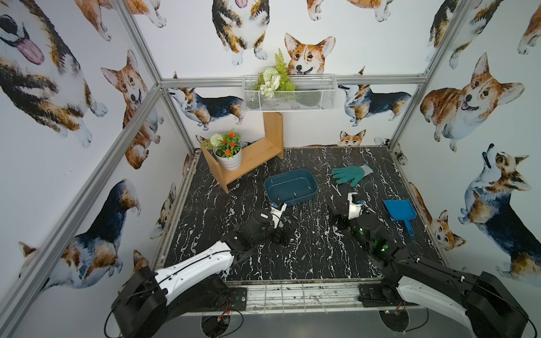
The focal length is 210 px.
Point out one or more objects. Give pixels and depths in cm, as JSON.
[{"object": "white pot orange flowers", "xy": [227, 150], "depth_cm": 94.5}, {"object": "green work glove", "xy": [356, 174], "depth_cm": 110.4}, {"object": "teal plastic storage box", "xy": [282, 188], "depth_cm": 107.6}, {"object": "blue plastic dustpan", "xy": [402, 209], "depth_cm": 97.4}]
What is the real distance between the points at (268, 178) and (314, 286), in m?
0.492
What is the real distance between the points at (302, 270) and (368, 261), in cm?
26.8
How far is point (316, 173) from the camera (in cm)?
113.2
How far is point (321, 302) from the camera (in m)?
0.748
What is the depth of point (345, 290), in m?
0.775
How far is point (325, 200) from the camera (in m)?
1.017
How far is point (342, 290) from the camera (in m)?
0.774
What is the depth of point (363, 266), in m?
0.829
